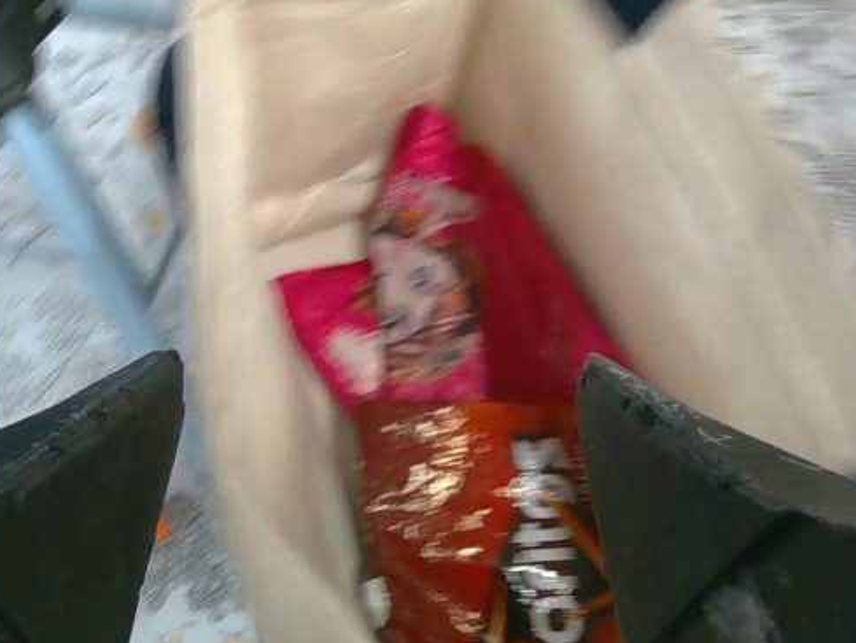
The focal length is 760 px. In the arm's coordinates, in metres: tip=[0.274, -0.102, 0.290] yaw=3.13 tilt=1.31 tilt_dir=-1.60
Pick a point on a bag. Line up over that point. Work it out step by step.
Bag: at (389, 2)
Where the gripper would land: (343, 527)
Gap right in the image ≈ 0.008 m
Gap up in the image ≈ 0.166 m
Image right, in the arm's axes = (cos(yaw), sin(yaw)) = (cos(3.13), sin(3.13)) = (-1.000, 0.012)
Image up, in the arm's axes = (-sin(yaw), cos(yaw)) = (-0.012, -1.000)
Move = gap right × image right + gap up × image up = 0.008 × (-1.000, 0.012) + 0.166 × (-0.012, -1.000) = (-0.010, -0.166) m
New position = tip + move = (0.274, -0.102) + (-0.010, -0.166) = (0.264, -0.268) m
Distance to move = √((-0.010)² + (-0.166)²) = 0.166 m
Lined up before the move (within 0.02 m)? 0.166 ≥ 0.02, so no
